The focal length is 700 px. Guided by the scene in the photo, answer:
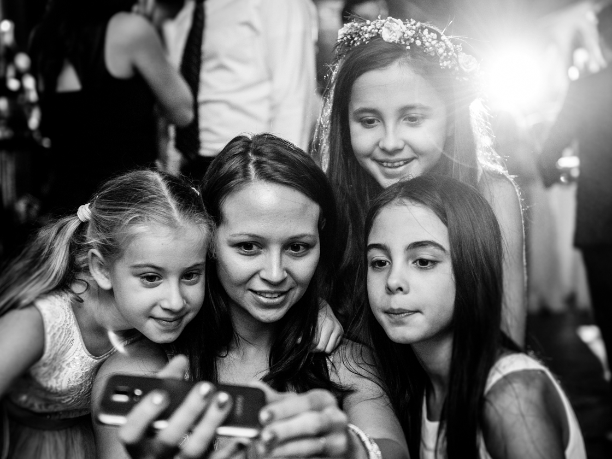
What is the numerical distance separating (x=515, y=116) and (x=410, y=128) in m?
2.22

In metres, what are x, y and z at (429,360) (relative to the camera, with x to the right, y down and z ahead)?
(0.30, 0.31, 1.67)

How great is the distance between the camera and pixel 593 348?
535 centimetres

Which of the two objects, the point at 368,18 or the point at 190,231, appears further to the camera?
the point at 368,18

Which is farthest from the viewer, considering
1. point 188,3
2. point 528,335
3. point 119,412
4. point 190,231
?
point 188,3

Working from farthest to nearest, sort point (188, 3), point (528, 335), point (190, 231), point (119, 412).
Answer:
1. point (188, 3)
2. point (528, 335)
3. point (190, 231)
4. point (119, 412)

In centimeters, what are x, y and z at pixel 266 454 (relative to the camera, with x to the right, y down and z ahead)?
(-7, 39, 123)

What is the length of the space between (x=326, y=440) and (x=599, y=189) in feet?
8.52

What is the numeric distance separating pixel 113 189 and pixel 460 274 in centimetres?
91

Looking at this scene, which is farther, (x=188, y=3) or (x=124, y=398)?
(x=188, y=3)

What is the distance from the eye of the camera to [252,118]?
287cm

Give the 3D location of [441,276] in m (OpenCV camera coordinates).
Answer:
(0.30, 0.11, 1.56)

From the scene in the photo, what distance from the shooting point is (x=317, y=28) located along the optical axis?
3.15 metres

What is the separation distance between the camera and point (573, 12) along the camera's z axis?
637 centimetres

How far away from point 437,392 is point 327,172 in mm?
771

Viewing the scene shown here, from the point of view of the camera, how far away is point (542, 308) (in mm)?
7115

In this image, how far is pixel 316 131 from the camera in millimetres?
2296

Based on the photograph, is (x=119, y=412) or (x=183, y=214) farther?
(x=183, y=214)

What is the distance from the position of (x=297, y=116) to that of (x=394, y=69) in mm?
887

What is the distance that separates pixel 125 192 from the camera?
5.91 feet

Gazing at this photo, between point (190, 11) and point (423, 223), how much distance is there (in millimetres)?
1740

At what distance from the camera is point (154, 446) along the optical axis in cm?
129

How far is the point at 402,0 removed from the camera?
3.16 meters
